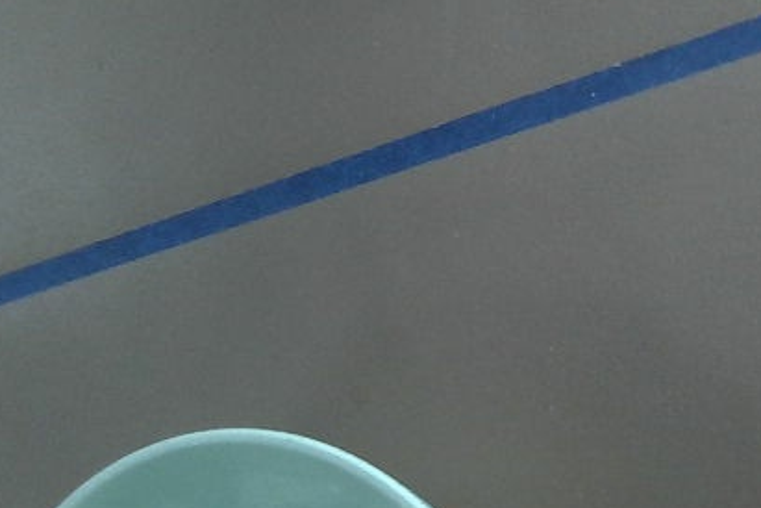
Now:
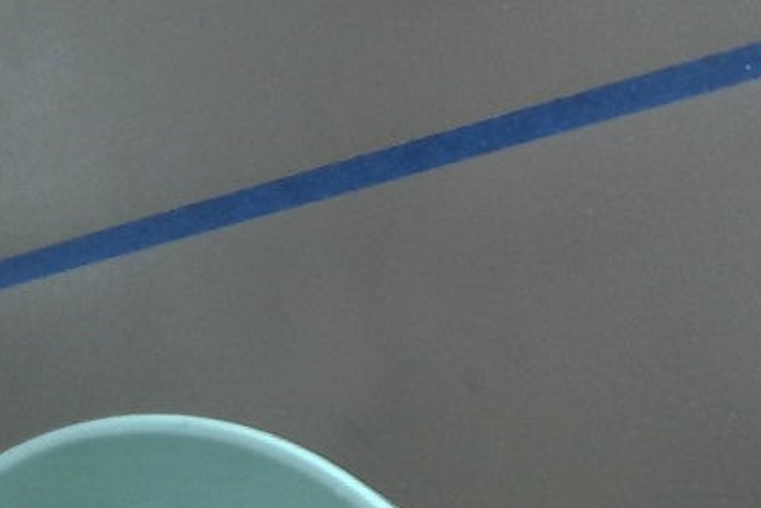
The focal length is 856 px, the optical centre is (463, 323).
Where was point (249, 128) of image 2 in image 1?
[150, 166]
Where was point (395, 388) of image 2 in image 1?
[293, 404]
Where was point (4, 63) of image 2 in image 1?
out of view
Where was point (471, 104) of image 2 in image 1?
[350, 137]
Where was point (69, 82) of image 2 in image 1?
out of view
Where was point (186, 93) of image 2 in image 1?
[91, 135]
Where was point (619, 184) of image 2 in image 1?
[483, 208]
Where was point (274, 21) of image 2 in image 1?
[169, 63]
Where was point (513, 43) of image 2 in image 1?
[386, 78]
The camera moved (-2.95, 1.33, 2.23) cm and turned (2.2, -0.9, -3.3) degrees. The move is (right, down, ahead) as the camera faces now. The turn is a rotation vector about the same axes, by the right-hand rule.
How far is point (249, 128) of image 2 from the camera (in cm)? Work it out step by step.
Same point in image 1: (150, 166)
Lens distortion: small
With the camera's turn undone = (150, 166) rotated by (-2.2, 0.9, 3.3) degrees = (176, 183)
Disparity in x = 176 - 249 = -73 px
Pixels from centre = 176 - 463 = -287 px
Depth = (focal length * move right - pixels from centre * move ahead) / disparity = (856 * (-2.95) - (-287) * 2.23) / (-73) = (-2525.2 - (-640.01)) / (-73) = -1885.19 / (-73) = 25.8 cm
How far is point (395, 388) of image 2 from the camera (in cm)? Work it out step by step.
Same point in image 1: (293, 404)
Lens distortion: small
With the camera's turn undone = (293, 404) rotated by (-2.2, 0.9, 3.3) degrees = (301, 427)
Disparity in x = 301 - 395 = -94 px
Pixels from centre = 301 - 463 = -162 px
Depth = (focal length * move right - pixels from centre * move ahead) / disparity = (856 * (-2.95) - (-162) * 2.23) / (-94) = (-2525.2 - (-361.26)) / (-94) = -2163.94 / (-94) = 23.0 cm
